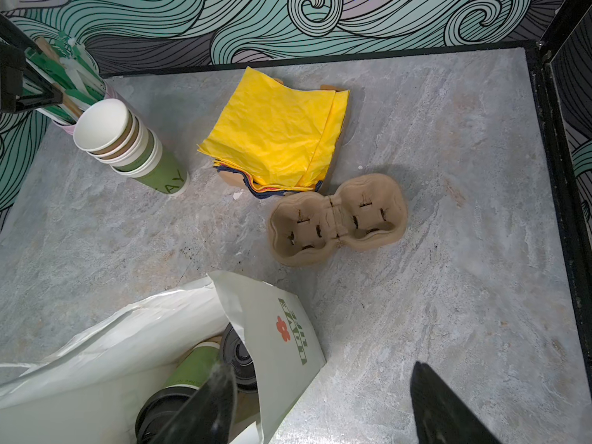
[request] How big is the sideways gap from the hand to the white paper bag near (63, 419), and which way? Use meters. Just the number. Positive means right.
[reply] -0.236
[request] In the picture from the camera on the wrist, what's the up/down difference between the white paper bag and the gripper's direction line? Use meters. Just the number. Use signs: + is down.
[reply] +0.166
[request] Could you estimate how far the black lid near (234, 354) is from the fingertips of the gripper? Use meters. Just the number.
[reply] 0.250
[request] The brown pulp cup carrier near (358, 219) on the left side of the tool?
[reply] no
[request] How far forward is the white paper bag, measured from the fingertips along where the gripper points? Use meters. Just the number.
[reply] 0.079
